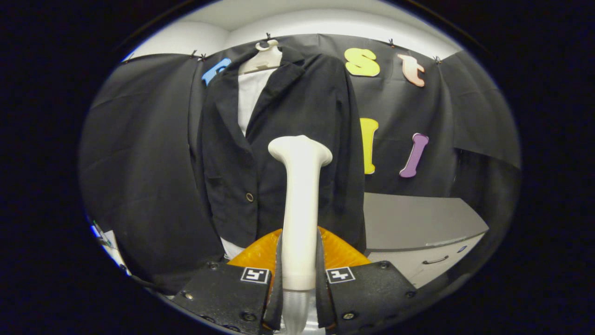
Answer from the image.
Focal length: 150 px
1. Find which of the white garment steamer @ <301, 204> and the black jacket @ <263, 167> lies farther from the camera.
Probably the black jacket.
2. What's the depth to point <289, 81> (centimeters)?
25.8cm, roughly.
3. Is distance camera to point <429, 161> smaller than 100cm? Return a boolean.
true
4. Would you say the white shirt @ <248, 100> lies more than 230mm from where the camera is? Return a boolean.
true
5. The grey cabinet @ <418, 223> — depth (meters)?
The depth is 0.287m.
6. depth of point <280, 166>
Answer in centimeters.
31.2cm, roughly.
